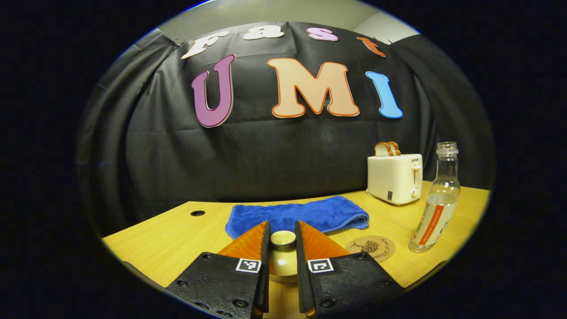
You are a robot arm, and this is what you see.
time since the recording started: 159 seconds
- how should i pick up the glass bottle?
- grip it gently but firmly around the body and keep it upright so it doesn't slip or spill.
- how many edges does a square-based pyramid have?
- a square-based pyramid has eight edges.
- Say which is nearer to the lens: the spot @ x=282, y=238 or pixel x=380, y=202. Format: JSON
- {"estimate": "spot @ x=282, y=238"}
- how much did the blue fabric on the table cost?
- i can't tell its price from a photo.
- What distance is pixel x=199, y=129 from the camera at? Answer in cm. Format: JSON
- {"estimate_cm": 49.3}
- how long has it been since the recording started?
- it's been 159 seconds since the recording started.
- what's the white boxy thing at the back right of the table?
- it's a toaster.
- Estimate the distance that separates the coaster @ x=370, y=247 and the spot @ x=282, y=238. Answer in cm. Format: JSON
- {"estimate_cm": 17.6}
